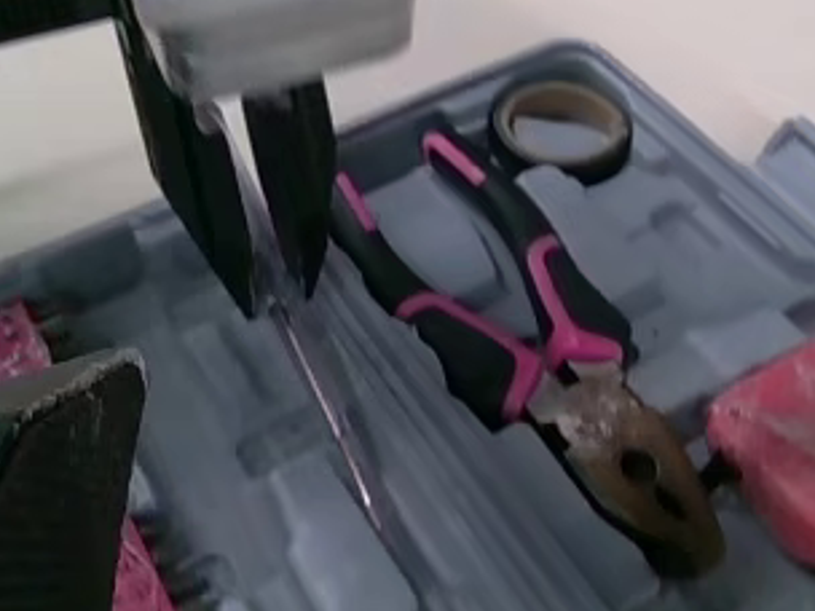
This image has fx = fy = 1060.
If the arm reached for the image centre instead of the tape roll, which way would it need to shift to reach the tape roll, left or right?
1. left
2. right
2
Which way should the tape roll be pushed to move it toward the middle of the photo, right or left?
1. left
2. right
1
